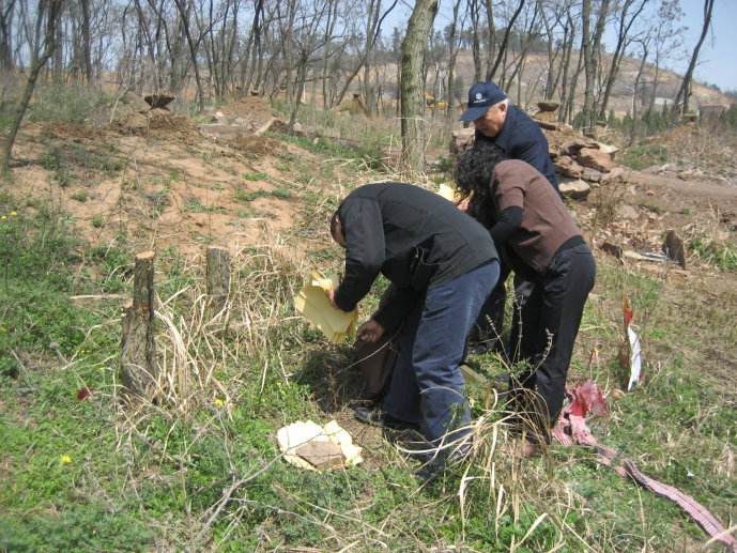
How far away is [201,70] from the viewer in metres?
40.2

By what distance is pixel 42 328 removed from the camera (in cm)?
376

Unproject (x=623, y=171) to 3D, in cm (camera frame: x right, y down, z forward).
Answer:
(398, -164, 1035)

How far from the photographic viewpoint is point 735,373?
4.74 meters

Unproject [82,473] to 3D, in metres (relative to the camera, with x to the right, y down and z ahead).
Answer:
(-1.21, 0.84, 2.81)

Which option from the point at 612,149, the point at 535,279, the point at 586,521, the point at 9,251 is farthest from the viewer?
the point at 612,149

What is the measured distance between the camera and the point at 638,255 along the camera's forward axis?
7.47m

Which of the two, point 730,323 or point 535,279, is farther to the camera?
point 730,323

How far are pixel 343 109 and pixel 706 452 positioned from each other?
18918 millimetres

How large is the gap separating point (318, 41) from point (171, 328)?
21826 millimetres

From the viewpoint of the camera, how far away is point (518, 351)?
11.4 ft

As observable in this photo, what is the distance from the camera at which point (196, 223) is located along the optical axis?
5675 millimetres

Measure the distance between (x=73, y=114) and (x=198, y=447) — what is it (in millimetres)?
6534

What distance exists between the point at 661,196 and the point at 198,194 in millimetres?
7027

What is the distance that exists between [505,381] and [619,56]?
952 inches

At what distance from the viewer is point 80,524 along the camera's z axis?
2.46m

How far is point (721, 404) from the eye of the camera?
421cm

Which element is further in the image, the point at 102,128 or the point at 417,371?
the point at 102,128

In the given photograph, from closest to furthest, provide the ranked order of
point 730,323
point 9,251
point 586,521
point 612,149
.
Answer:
point 586,521, point 9,251, point 730,323, point 612,149

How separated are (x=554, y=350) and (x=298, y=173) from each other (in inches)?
188

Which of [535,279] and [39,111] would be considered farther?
[39,111]

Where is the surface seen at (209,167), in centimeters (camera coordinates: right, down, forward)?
(-169, -116, 704)

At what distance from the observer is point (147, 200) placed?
5815 millimetres
